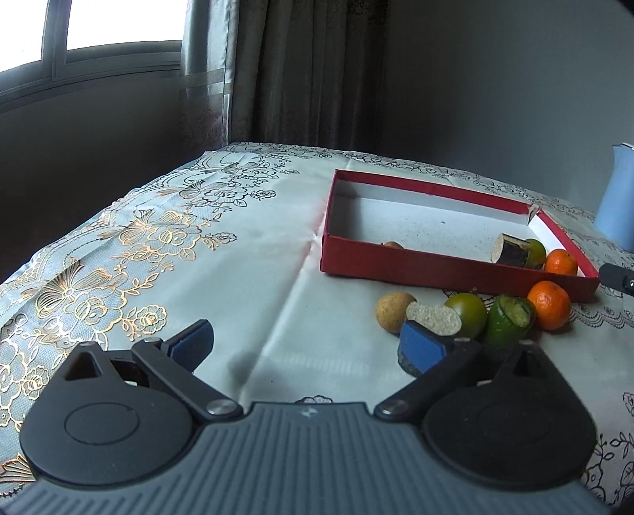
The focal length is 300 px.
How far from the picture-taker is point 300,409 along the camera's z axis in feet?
0.200

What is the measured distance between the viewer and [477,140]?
41.26 inches

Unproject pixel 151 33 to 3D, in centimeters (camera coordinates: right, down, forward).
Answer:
(-42.9, -59.6, 55.7)

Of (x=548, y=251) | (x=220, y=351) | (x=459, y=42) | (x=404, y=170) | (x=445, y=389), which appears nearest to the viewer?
(x=445, y=389)

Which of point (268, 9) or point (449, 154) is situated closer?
point (268, 9)

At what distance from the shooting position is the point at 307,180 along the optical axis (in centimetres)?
43.8

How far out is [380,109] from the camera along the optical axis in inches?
48.44

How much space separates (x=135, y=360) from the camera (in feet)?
0.269

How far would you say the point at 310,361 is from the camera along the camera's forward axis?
0.535ft

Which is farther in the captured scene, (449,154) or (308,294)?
(449,154)

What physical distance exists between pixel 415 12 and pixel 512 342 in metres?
1.418

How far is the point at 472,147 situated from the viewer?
1.074 meters

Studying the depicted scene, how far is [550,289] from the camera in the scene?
0.600 ft

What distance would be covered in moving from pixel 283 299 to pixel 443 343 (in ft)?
0.427

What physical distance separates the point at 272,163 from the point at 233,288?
0.348 metres

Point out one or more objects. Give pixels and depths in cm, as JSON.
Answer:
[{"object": "table", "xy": [245, 254], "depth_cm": 25.5}, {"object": "red box", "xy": [435, 273], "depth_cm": 21.9}]

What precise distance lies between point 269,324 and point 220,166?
37.9cm

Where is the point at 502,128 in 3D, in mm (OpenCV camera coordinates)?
(810, -514, 962)
